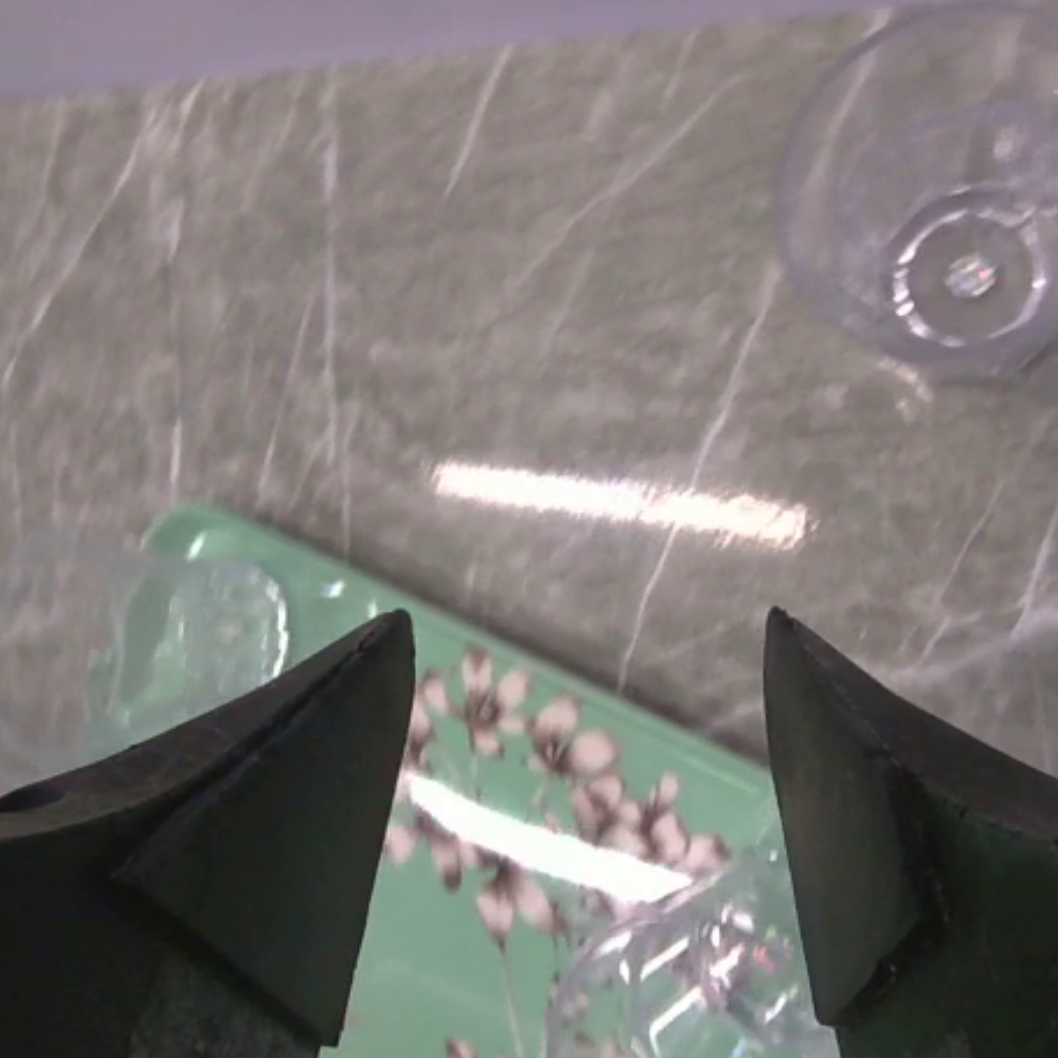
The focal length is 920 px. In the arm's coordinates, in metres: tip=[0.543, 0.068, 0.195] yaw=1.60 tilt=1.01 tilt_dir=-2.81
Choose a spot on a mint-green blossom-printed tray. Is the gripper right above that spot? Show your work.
Mint-green blossom-printed tray: at (555, 808)
Spot straight below the gripper: (824, 610)
Error right in the image: about -0.101 m
Error up in the image: about -0.076 m
Image right, in the arm's axes = (cos(yaw), sin(yaw)) = (cos(1.60), sin(1.60)) = (-0.029, 1.000)
Image up, in the arm's axes = (-sin(yaw), cos(yaw)) = (-1.000, -0.029)
Move = error right * image right + error up * image up = -0.101 * (-0.029, 1.000) + (-0.076) * (-1.000, -0.029) = (0.079, -0.099) m
New position = tip + move = (0.543, 0.068) + (0.079, -0.099) = (0.622, -0.031) m
Length of the move = sqrt(0.079^2 + (-0.099)^2) = 0.127 m
Lined up (within 0.02 m)? 0.127 >= 0.02, so no
